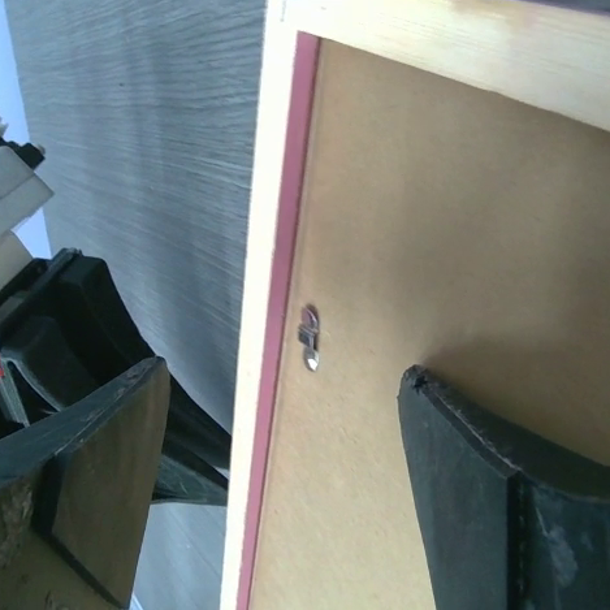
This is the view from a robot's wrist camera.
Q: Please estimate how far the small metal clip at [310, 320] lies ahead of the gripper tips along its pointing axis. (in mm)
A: 31mm
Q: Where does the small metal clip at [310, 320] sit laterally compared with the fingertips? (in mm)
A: 8mm to the right
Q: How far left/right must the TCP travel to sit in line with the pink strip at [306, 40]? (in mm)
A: 7mm to the right
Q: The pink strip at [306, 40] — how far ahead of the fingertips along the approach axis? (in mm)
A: 66mm
